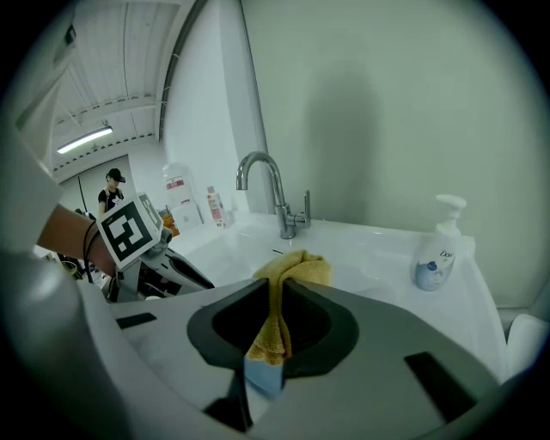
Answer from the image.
depth from camera for pixel [378, 158]
Answer in millimeters. Tell me briefly.
325 millimetres or so.
Along the viewing direction, how far away is the cloth @ [296, 268] in millimeters? Answer in a sentence.
The depth is 115 millimetres.
Say whether pixel [232, 183] sits closer to the lens than pixel [284, 100] does.
no
Less than 1000 millimetres from the camera: is that where pixel [290, 192] is?
yes
how far is it pixel [162, 268] to the cloth @ [296, 268]
Answer in millimeters. Tell me briefly.
Roughly 165 millimetres in a straight line.
Report the depth value at pixel [341, 145]. Answer in millimeters. Answer in a sentence.
It's roughly 390 millimetres from the lens.
Which one is deeper in the image, pixel [273, 185] or pixel [162, 268]? Tell me briefly.
Farther: pixel [273, 185]
Could you work out the distance between pixel [284, 100] and pixel [232, 183] in millimeters? Tell me briefly.
Roughly 465 millimetres.
